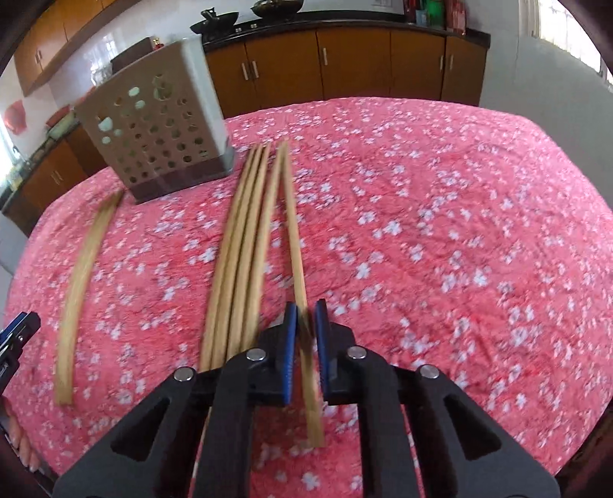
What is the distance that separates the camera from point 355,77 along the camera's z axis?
1.067 meters

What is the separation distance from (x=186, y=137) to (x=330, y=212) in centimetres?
14.4

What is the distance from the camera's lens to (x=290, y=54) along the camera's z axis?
935 mm

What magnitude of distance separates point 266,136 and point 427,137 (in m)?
0.188

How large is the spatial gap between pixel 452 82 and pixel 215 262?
1731 mm

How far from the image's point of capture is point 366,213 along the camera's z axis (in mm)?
163

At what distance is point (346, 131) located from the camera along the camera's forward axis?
240mm

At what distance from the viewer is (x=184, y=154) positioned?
0.619 feet

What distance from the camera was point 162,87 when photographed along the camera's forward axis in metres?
0.128

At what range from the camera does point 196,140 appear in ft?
0.594

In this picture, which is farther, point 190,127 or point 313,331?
point 190,127

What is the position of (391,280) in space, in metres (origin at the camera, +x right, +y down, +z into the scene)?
(0.050, 0.018, 0.132)

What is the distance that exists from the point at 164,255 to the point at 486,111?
21.53 inches

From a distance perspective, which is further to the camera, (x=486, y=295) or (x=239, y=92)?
(x=239, y=92)

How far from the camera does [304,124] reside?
0.856 feet

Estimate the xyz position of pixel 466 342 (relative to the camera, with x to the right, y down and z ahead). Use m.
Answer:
(0.090, 0.052, 0.102)

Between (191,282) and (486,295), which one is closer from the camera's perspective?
(486,295)
